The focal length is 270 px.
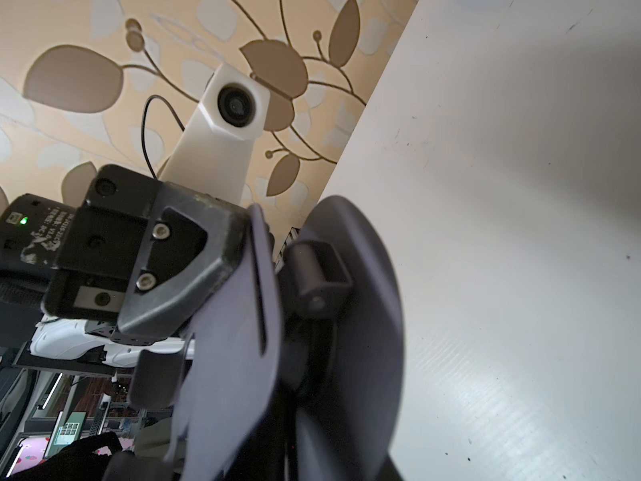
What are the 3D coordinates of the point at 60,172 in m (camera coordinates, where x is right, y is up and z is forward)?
(-0.507, 0.123, 0.508)

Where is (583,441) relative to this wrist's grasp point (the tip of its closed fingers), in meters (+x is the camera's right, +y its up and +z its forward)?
(0.173, -0.074, 0.087)

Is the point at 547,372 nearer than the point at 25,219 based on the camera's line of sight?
No

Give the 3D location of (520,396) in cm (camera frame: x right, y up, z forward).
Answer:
(15.6, -11.3, 21.7)

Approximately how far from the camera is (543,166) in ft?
0.796

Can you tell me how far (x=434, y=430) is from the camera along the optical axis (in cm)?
26.7

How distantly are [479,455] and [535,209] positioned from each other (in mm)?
199

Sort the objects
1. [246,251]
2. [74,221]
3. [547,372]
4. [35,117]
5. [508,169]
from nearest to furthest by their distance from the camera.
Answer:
[246,251], [74,221], [547,372], [508,169], [35,117]

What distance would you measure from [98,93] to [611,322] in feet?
2.345

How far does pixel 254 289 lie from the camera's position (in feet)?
0.229

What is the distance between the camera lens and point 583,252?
20.5 cm

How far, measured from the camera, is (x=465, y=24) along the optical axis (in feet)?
1.205

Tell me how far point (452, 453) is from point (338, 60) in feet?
1.978

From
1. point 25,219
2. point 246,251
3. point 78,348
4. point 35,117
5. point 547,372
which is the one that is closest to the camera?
point 246,251

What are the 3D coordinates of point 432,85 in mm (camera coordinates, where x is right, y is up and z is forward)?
(162, 210, 393)

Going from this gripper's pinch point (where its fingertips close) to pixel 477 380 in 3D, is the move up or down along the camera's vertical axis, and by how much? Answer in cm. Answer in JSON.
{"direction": "down", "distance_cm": 6.7}

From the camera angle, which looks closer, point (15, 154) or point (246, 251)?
point (246, 251)

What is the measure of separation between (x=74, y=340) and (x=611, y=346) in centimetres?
52.5

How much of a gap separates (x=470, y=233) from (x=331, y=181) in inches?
13.73

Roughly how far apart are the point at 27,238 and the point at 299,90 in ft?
1.640

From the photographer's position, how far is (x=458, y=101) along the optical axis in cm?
34.3

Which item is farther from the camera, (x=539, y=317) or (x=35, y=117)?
(x=35, y=117)

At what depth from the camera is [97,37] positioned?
42.8cm

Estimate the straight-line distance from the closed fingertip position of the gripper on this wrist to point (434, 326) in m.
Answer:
0.236

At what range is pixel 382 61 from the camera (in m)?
0.566

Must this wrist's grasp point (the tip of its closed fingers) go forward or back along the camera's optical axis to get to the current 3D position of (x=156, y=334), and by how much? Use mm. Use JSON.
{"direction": "forward", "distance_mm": 22}

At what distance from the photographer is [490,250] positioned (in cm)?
26.3
